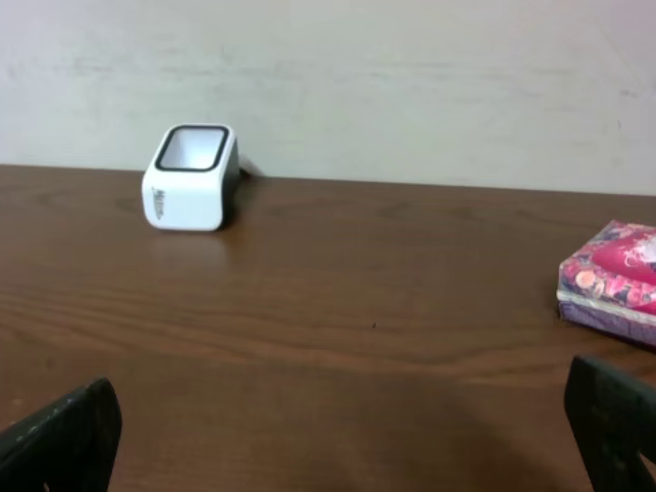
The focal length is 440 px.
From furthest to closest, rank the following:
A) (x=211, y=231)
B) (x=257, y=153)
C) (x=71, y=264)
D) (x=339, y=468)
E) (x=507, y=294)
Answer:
(x=257, y=153) > (x=211, y=231) > (x=71, y=264) > (x=507, y=294) > (x=339, y=468)

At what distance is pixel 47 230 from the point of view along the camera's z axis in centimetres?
49.7

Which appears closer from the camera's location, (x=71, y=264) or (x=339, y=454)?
(x=339, y=454)

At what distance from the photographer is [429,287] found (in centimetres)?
41.0

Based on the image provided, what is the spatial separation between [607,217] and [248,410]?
478mm

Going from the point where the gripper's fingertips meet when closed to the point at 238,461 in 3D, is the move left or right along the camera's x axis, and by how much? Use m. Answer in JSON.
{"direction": "left", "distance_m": 0.053}

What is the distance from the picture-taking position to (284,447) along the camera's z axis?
271mm

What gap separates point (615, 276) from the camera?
325 mm

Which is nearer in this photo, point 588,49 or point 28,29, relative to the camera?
point 588,49

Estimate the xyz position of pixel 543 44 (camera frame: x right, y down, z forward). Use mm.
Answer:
(248, -232, 505)

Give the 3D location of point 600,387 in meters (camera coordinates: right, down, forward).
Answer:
(0.050, 0.026, 0.081)

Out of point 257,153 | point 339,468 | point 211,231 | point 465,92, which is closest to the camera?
point 339,468

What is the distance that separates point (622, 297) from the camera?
315mm

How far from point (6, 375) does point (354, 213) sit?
368mm

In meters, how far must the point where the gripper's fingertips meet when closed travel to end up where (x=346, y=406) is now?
0.215

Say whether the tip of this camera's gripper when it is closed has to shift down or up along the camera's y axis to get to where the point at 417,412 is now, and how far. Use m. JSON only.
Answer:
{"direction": "down", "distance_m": 0.075}

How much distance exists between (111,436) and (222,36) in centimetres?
54.7

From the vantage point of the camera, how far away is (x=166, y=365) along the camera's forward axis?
32.7 cm

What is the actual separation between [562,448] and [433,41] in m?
0.440

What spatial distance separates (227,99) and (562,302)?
1.500 feet

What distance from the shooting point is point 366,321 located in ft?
1.214

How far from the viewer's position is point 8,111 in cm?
62.4

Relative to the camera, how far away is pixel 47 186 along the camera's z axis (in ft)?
1.967

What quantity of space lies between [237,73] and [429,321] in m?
0.395

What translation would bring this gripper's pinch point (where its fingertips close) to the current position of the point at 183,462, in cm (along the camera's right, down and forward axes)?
(-8.6, 9.4, 16.7)

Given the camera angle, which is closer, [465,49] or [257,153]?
[465,49]

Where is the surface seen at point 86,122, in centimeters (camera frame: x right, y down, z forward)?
(-33.8, -17.3, 61.8)
